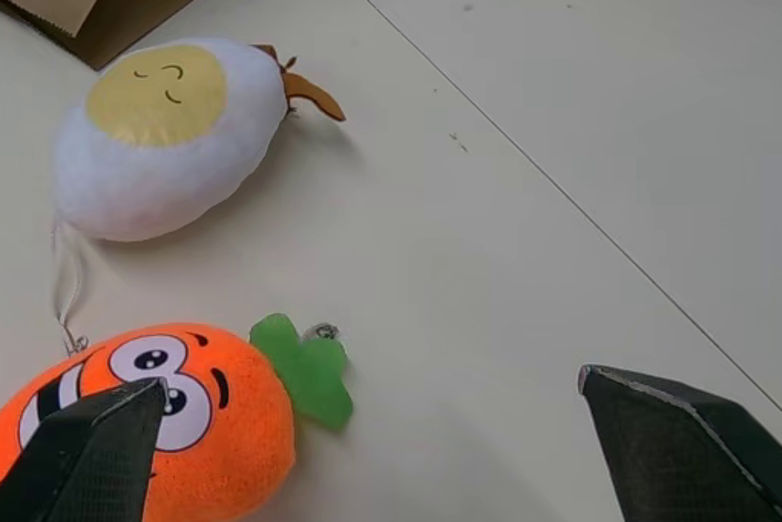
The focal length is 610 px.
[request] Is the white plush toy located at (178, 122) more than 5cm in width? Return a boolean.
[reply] true
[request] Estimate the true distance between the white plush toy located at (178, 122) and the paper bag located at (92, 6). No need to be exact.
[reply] Just about 9cm.
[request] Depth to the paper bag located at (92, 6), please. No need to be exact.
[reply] Roughly 25cm.
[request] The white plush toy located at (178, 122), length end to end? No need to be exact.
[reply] It comes to about 10cm.
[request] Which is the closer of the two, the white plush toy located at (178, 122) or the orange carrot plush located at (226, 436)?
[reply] The orange carrot plush is closer to the camera.
